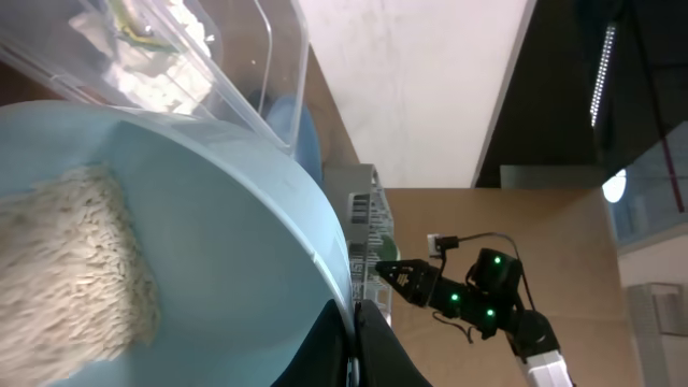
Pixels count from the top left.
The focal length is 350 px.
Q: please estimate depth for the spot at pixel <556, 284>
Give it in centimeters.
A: Approximately 107.4 cm.
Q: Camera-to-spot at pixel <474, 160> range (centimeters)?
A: It's 103.2 cm away.
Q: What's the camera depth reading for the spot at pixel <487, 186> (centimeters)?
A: 122.8 cm or so.
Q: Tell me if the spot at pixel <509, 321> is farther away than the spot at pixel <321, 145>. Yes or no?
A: No.
